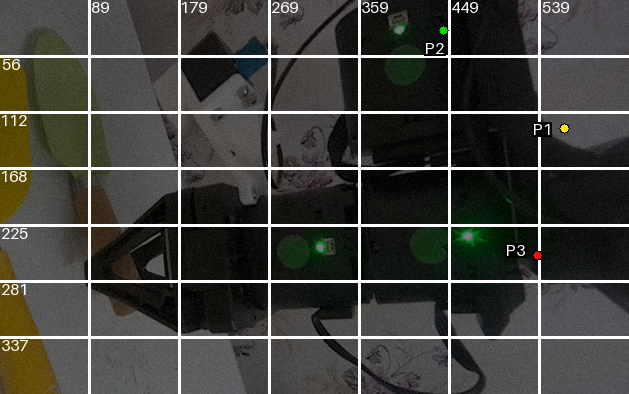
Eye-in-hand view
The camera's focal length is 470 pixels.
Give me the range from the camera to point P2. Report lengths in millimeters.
218 millimeters

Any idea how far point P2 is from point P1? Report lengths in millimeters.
335 millimeters

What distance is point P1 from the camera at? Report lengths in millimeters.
511 millimeters

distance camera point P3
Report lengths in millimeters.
207 millimeters

